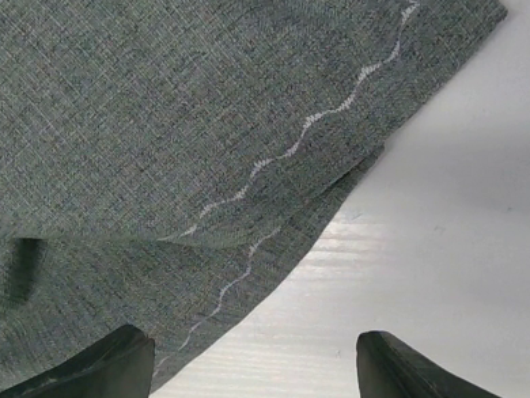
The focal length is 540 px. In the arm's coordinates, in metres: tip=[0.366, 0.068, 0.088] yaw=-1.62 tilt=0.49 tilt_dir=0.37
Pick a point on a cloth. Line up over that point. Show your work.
Cloth: pixel (89, 141)
Spot straight below the gripper: (294, 244)
Gap right in the picture ~ -0.068 m
Gap up in the picture ~ 0.044 m
Picture right, in the arm's axes = (cos(yaw), sin(yaw)) = (cos(-1.62), sin(-1.62)) = (-0.049, -0.999)
Picture up, in the arm's axes = (-sin(yaw), cos(yaw)) = (0.999, -0.049)
Move = gap right * picture right + gap up * picture up = -0.068 * (-0.049, -0.999) + 0.044 * (0.999, -0.049) = (0.047, 0.066) m
Goal = tip + move = (0.366, 0.068) + (0.047, 0.066) = (0.413, 0.134) m
Length of the move = sqrt(0.047**2 + 0.066**2) = 0.081 m
Lined up already (within 0.02 m)? 0.081 >= 0.02, so no
